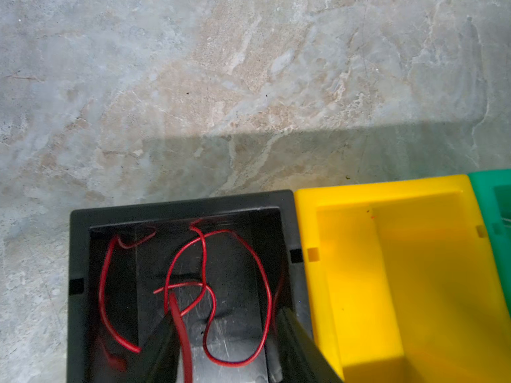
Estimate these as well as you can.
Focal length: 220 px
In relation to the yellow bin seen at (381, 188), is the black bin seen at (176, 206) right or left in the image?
left

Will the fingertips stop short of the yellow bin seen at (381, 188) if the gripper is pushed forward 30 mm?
yep

